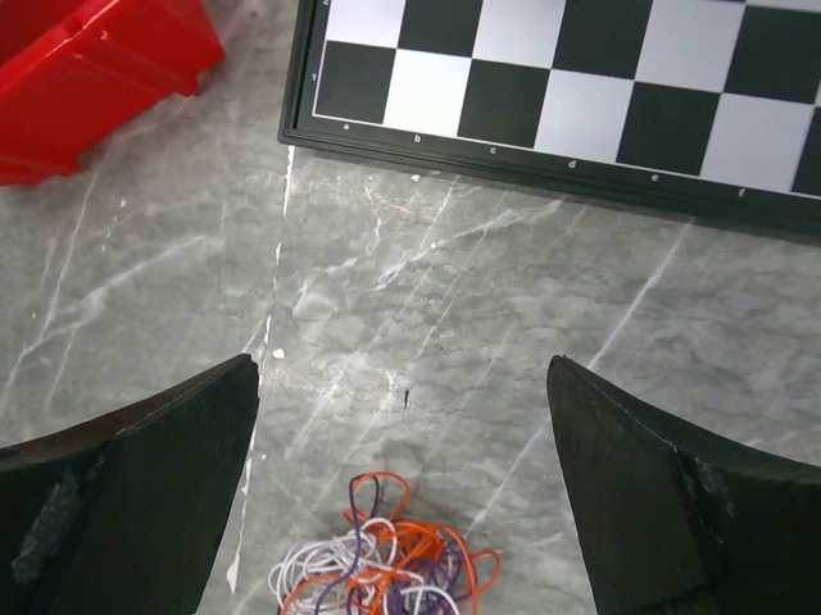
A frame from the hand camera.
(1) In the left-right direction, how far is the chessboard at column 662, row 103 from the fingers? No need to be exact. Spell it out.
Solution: Four inches to the right.
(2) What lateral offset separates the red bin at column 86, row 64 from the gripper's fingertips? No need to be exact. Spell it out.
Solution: Six inches to the left.
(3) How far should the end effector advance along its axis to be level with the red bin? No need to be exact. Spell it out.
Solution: Five inches.
